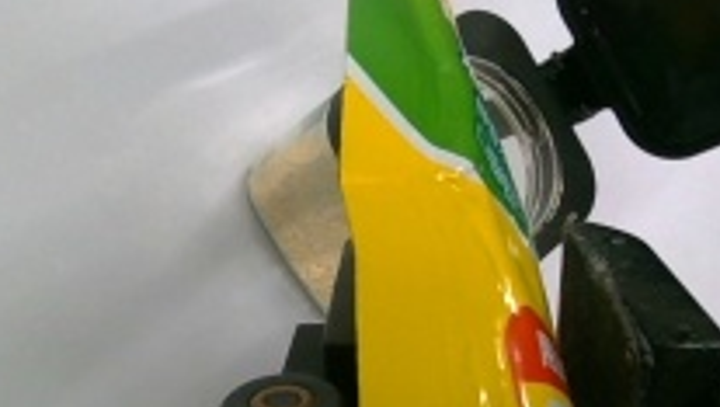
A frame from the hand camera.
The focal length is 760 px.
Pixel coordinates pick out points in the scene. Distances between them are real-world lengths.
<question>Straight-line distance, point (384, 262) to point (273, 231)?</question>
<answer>About 17.4 centimeters.</answer>
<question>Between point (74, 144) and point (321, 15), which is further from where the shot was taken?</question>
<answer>That would be point (321, 15).</answer>
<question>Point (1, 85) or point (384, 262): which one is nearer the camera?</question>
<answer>It looks like point (384, 262) is nearer.</answer>
